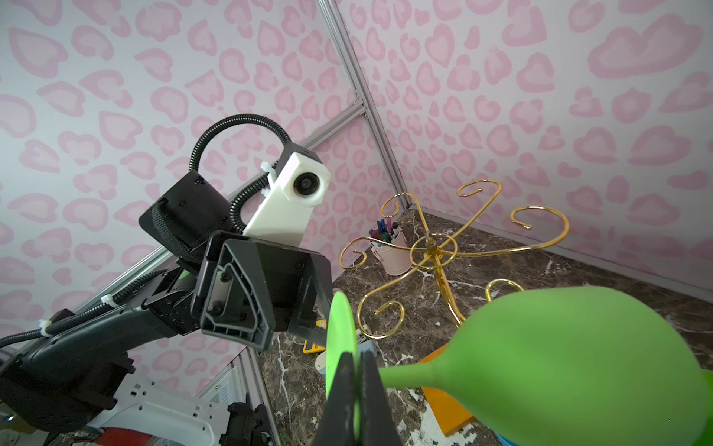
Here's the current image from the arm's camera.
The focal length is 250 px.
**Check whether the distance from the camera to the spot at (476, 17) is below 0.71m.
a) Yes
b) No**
a

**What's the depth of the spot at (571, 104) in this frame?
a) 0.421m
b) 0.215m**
a

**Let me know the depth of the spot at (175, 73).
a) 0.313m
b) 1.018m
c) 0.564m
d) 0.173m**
c

